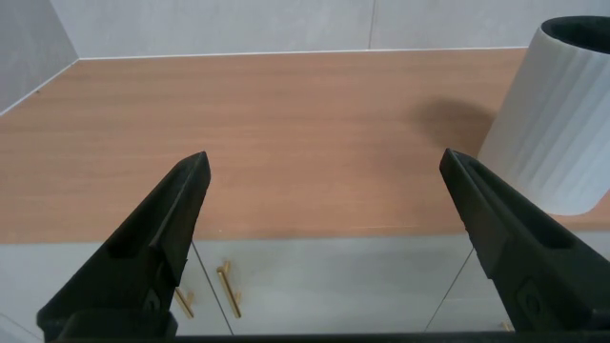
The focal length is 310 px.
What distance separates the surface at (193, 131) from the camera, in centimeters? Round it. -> 54 centimeters
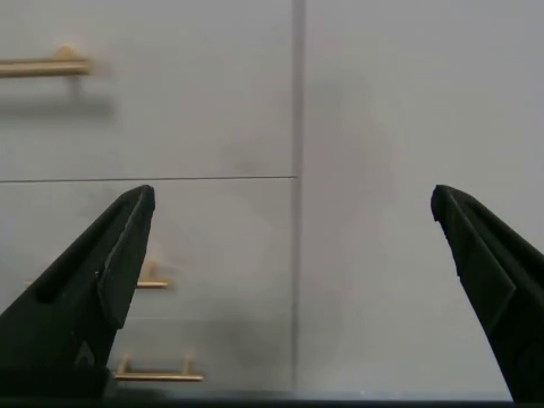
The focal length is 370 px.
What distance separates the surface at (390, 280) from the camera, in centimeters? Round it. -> 43 centimeters
